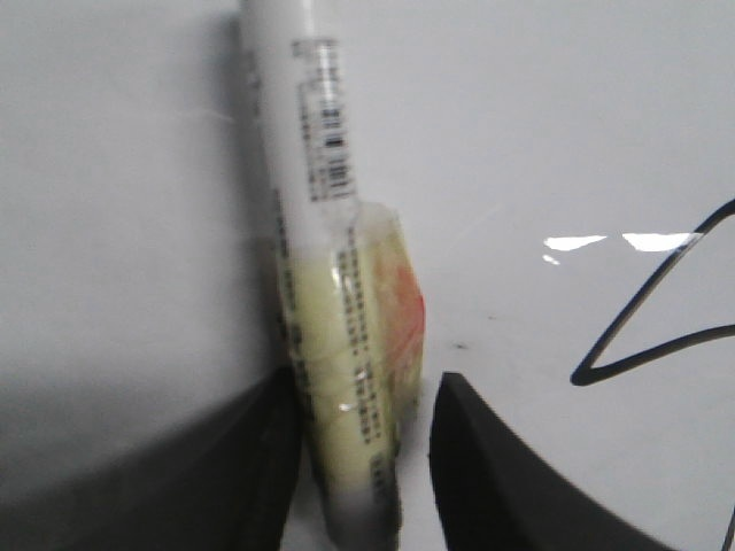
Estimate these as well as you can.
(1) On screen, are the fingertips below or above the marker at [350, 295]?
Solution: below
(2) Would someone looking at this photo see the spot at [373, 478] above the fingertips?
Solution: no
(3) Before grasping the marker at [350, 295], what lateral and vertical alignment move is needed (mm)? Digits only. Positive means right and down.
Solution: -3, -32
